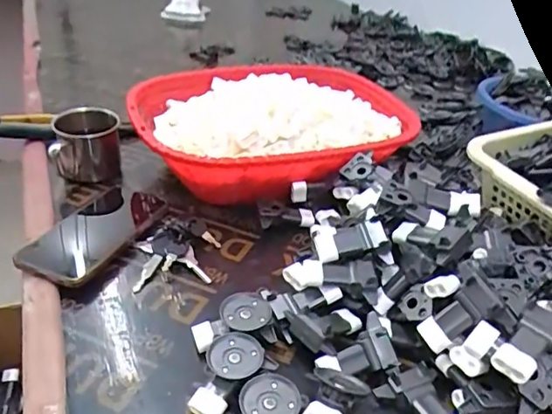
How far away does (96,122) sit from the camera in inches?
25.28

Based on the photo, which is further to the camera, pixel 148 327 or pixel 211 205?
pixel 211 205

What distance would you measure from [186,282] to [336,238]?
0.153 meters

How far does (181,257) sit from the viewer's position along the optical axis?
1.715ft

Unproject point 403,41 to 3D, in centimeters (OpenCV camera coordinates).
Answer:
(29.9, -38.6, 121.9)

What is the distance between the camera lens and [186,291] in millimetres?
499

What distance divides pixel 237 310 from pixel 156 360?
0.252ft

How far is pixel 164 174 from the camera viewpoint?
64.7 centimetres

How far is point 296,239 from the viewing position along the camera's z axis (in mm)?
579

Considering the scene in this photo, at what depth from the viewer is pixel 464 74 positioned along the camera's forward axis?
107.0 cm

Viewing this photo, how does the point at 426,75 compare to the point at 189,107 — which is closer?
the point at 189,107

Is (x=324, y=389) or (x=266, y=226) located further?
(x=266, y=226)

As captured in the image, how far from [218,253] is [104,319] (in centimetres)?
14.0

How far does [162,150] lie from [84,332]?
204mm

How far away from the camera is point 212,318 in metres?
0.458

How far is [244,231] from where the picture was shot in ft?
1.898

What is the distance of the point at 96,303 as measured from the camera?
47.6cm

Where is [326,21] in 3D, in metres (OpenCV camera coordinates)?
(0.142, -0.523, 1.473)

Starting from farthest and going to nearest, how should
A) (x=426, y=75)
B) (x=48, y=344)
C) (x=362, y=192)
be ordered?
(x=426, y=75) > (x=362, y=192) > (x=48, y=344)

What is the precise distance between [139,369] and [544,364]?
30.7 centimetres

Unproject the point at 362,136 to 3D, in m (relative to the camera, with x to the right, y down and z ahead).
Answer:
(0.105, -0.085, 0.633)

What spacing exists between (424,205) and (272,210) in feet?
0.529

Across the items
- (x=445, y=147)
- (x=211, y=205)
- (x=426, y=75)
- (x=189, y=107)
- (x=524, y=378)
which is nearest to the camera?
(x=524, y=378)
